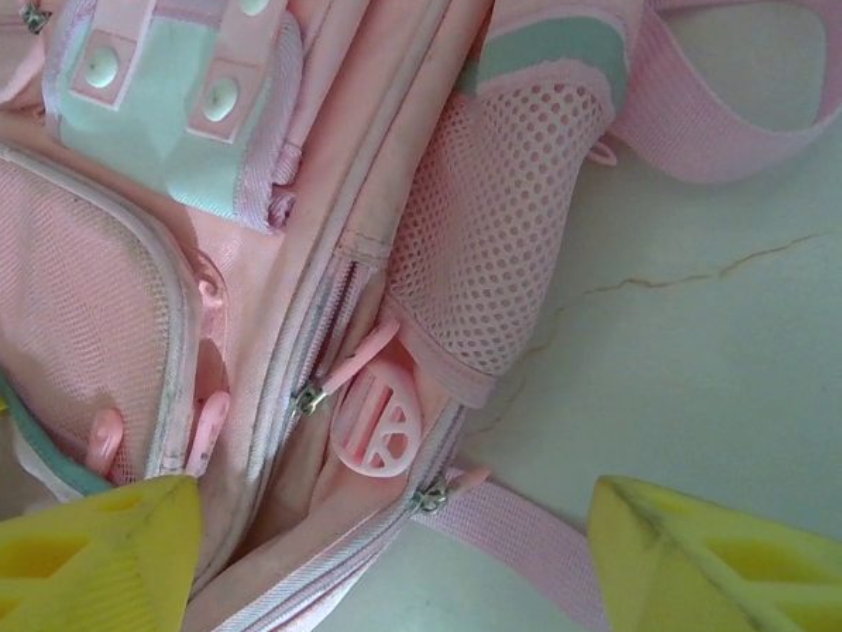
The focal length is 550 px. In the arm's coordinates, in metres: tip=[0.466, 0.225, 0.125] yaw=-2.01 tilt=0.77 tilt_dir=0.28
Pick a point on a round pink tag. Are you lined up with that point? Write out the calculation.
Round pink tag: pixel (384, 433)
Where the gripper would land if it went straight down: (568, 433)
Error right in the image ≈ -0.039 m
Error up in the image ≈ 0.003 m
Image right, in the arm's axes = (cos(yaw), sin(yaw)) = (cos(-2.01), sin(-2.01)) = (-0.425, -0.905)
Image up, in the arm's axes = (-sin(yaw), cos(yaw)) = (0.905, -0.425)
Move = error right * image right + error up * image up = -0.039 * (-0.425, -0.905) + 0.003 * (0.905, -0.425) = (0.019, 0.034) m
Goal = tip + move = (0.466, 0.225) + (0.019, 0.034) = (0.485, 0.259) m
Distance to move = sqrt(0.019^2 + 0.034^2) = 0.039 m
Lined up (within 0.02 m)? 0.039 >= 0.02, so no
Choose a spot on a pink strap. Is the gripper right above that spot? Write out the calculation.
Pink strap: pixel (729, 123)
Where the gripper would land if it went straight down: (568, 433)
Error right in the image ≈ 0.050 m
Error up in the image ≈ 0.089 m
Image right, in the arm's axes = (cos(yaw), sin(yaw)) = (cos(-2.01), sin(-2.01)) = (-0.425, -0.905)
Image up, in the arm's axes = (-sin(yaw), cos(yaw)) = (0.905, -0.425)
Move = error right * image right + error up * image up = 0.050 * (-0.425, -0.905) + 0.089 * (0.905, -0.425) = (0.059, -0.083) m
Goal = tip + move = (0.466, 0.225) + (0.059, -0.083) = (0.525, 0.142) m
Distance to move = sqrt(0.059^2 + (-0.083)^2) = 0.102 m
Lined up (within 0.02 m)? 0.102 >= 0.02, so no
